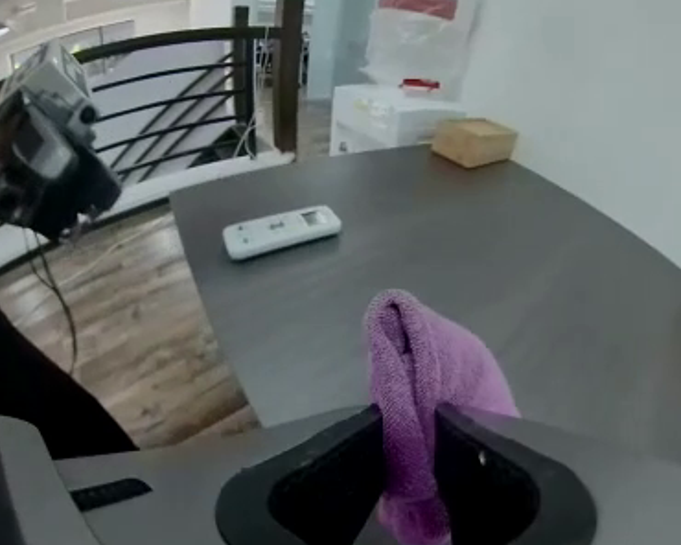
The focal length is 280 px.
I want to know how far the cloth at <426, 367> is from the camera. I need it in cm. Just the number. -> 9.8
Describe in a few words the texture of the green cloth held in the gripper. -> The cloth is purple, not green; it looks fuzzy.
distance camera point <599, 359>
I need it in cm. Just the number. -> 21.1
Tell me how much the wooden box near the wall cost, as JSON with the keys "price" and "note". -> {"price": null, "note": "The price can't be determined from the photo."}
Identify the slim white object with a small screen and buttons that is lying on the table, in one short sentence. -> It looks like a remote control.
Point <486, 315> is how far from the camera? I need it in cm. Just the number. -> 26.0
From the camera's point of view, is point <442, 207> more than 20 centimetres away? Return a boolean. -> True
